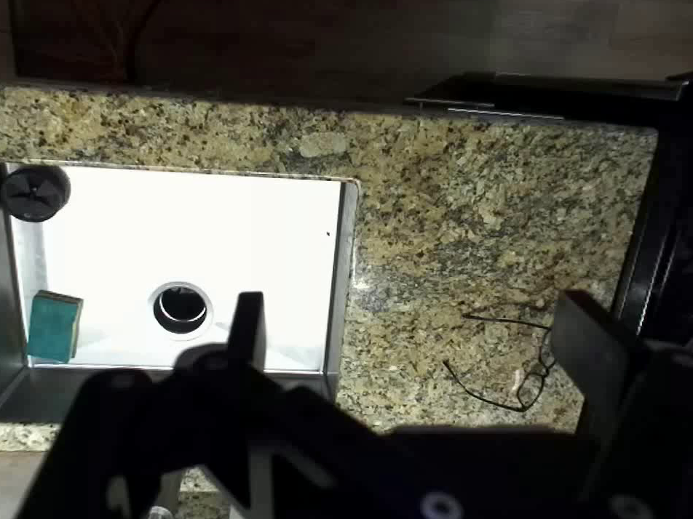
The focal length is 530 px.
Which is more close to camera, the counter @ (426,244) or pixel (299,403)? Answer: pixel (299,403)
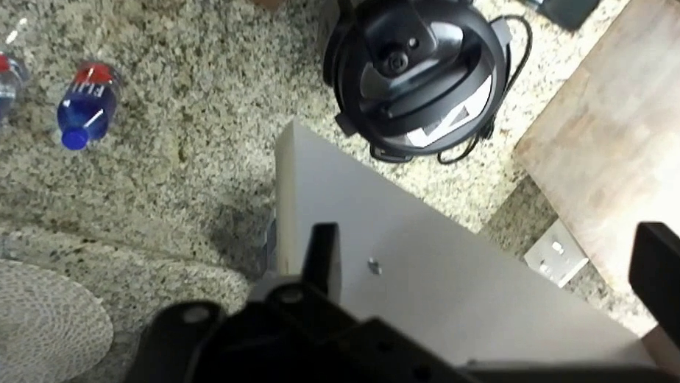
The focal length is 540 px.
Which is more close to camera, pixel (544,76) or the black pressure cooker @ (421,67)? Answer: black pressure cooker @ (421,67)
